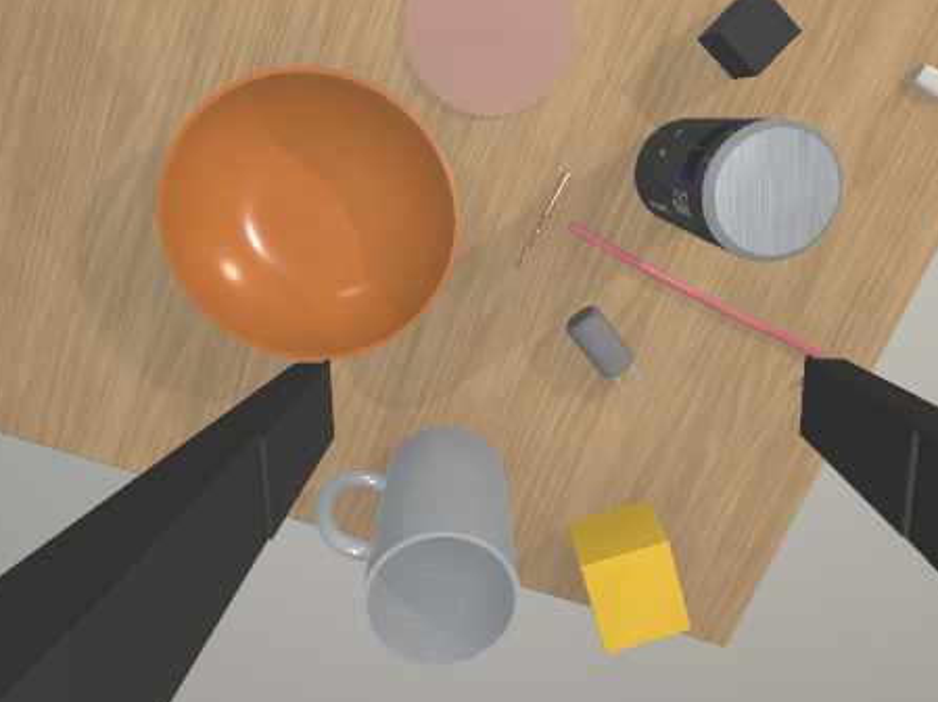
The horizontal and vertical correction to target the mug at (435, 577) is 58 millimetres to the left and 221 millimetres down.
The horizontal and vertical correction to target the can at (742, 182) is 93 millimetres to the right and 29 millimetres up.
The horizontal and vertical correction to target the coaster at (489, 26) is 23 millimetres to the left and 115 millimetres up.
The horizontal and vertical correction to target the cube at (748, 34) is 122 millimetres to the right and 107 millimetres up.
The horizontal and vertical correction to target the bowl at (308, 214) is 135 millimetres to the left and 5 millimetres up.
